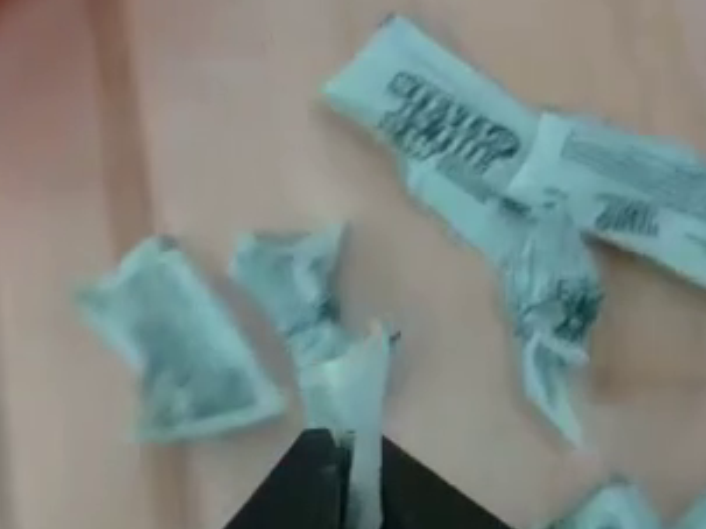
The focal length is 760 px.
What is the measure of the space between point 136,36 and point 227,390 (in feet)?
0.319

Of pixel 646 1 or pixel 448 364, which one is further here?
pixel 646 1

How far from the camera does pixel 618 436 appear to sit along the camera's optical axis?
6.42 inches

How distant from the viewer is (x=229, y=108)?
0.189m

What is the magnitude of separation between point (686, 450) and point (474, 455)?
4.4 centimetres

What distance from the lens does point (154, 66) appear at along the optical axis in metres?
0.193

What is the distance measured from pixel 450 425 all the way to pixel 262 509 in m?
0.093

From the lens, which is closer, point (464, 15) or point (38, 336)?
point (38, 336)

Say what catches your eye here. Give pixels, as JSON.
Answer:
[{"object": "held packet", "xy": [355, 383]}]

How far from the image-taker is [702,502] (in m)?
0.157

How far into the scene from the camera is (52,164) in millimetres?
185

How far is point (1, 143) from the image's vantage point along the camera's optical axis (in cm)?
18.7

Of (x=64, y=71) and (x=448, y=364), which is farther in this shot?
(x=64, y=71)

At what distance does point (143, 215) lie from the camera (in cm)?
18.0

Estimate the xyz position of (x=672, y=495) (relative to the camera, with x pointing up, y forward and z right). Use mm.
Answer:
(-48, 159, 66)

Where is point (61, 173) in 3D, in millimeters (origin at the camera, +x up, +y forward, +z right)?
(23, 184, -73)

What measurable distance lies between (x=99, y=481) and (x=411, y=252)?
0.088 m

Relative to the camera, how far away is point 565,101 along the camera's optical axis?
0.188m
